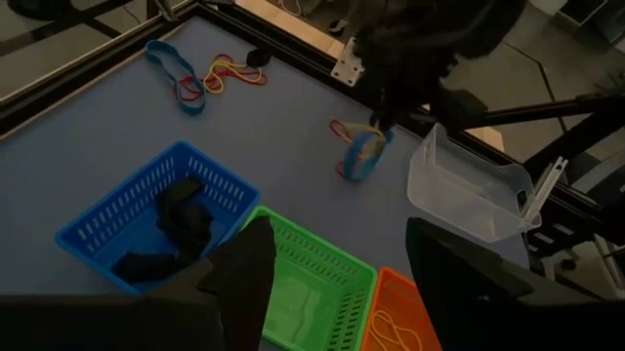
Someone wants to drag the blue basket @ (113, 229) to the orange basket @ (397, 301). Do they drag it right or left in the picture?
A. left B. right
B.
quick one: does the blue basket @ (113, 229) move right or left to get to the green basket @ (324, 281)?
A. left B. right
B.
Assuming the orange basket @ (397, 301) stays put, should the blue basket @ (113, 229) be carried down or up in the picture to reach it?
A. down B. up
A.
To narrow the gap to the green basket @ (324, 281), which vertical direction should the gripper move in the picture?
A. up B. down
B.
